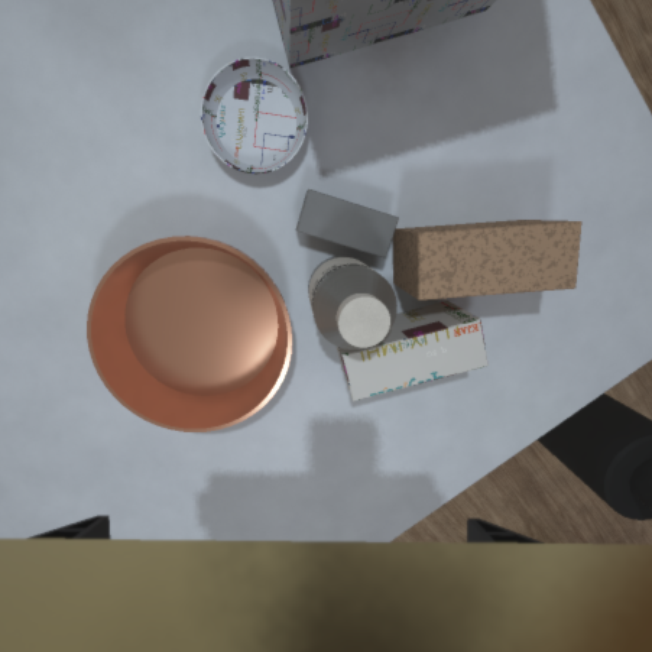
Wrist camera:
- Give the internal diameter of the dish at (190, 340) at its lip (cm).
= 14.1
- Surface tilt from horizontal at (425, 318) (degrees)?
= 90
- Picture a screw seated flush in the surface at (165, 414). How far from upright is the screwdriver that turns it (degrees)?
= 84
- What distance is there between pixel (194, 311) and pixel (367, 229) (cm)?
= 15.3
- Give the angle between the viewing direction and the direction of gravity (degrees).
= 14
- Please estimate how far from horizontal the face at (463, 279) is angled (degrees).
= 0
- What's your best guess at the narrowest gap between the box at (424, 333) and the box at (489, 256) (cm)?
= 1.8
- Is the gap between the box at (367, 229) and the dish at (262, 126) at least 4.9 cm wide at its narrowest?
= nope
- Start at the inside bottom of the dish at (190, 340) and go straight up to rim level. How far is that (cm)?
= 4.7
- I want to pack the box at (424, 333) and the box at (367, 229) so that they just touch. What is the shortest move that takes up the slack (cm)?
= 5.2
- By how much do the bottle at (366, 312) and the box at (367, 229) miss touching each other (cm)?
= 0.8
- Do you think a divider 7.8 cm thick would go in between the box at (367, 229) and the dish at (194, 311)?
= nope
